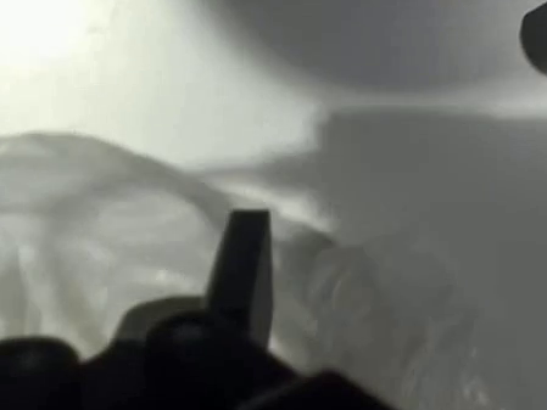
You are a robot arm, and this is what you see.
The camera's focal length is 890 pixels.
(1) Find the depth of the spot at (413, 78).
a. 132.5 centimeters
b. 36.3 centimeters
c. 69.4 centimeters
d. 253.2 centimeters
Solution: b
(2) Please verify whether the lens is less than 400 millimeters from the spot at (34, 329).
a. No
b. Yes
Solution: b
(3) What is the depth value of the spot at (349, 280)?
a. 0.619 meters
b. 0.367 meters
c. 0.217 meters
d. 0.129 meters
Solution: b
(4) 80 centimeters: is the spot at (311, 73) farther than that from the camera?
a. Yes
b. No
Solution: b
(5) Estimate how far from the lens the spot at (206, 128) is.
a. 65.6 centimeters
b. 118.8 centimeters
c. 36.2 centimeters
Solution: c
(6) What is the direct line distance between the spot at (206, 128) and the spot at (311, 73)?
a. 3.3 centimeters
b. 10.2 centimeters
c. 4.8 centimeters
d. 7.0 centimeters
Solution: c
